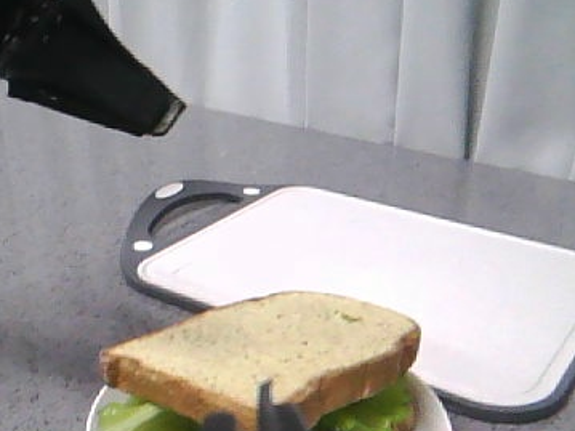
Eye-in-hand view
Is it more than 50 centimetres from the camera to the spot at (253, 204)?
yes
Is it more than 17 centimetres from the camera to the spot at (71, 93)?
yes
Is it more than 100 centimetres from the camera to the spot at (540, 342)?
no
